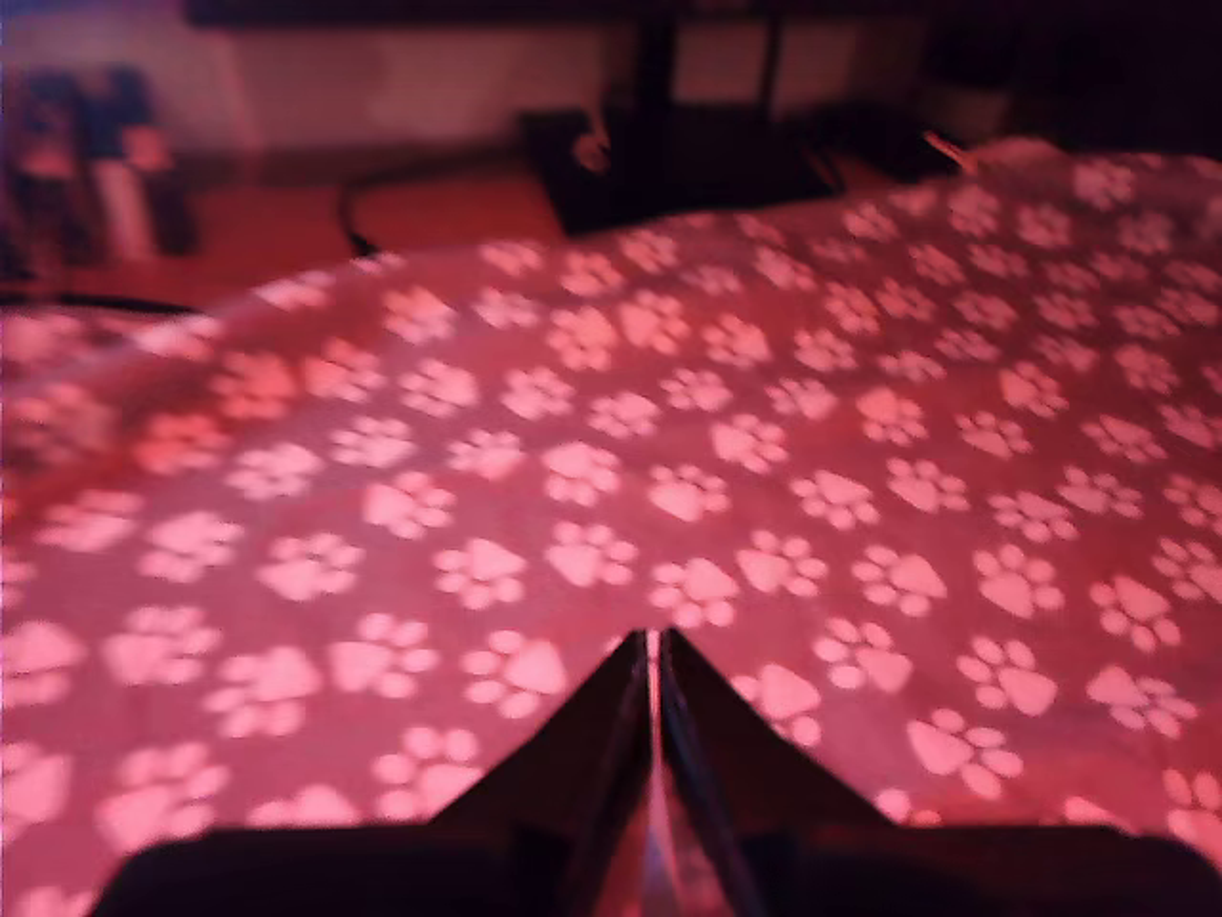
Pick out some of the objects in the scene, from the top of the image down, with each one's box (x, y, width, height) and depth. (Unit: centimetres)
- black monitor stand: [521, 17, 310, 218]; 57.0 cm
- black cable: [336, 147, 170, 111]; 49.9 cm
- paw print blanket: [2, 155, 1220, 760]; 37.0 cm
- black cable: [0, 292, 200, 23]; 43.7 cm

